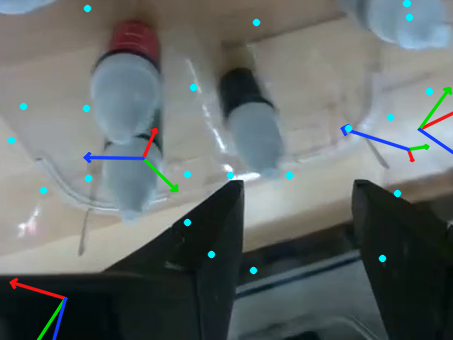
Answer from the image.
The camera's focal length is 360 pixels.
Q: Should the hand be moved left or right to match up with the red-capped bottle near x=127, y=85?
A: left
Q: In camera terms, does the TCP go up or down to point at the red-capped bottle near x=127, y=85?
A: up
